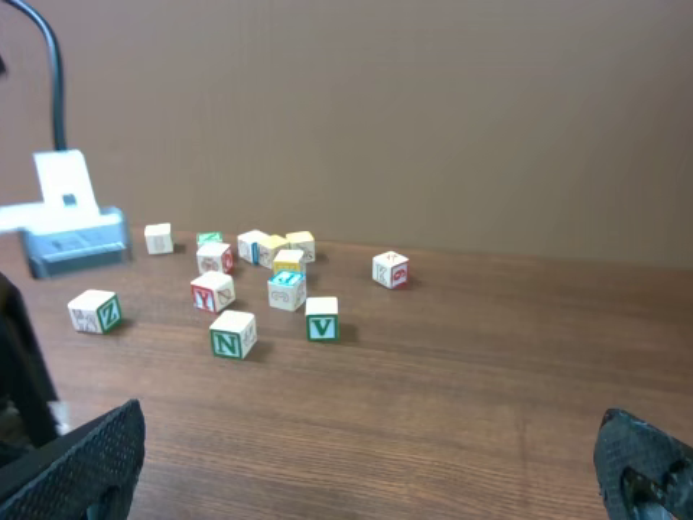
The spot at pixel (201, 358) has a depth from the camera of 16.6 in.
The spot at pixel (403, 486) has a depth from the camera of 11.7 in.
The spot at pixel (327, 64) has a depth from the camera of 22.0 in.
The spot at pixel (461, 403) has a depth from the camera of 14.4 in.
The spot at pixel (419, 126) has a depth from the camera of 22.4 in.
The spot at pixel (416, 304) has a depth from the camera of 19.8 in.
